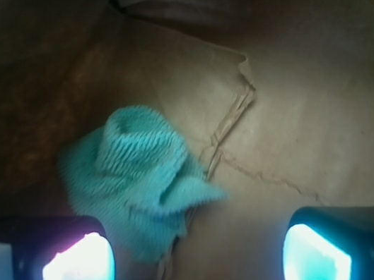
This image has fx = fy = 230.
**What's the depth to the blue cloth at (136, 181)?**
11.5 cm

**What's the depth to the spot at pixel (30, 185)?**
14.0 cm

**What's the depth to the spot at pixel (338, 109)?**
12.9 cm

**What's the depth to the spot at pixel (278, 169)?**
13.3 cm

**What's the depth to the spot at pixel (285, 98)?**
13.4 cm

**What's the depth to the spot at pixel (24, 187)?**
13.8 cm

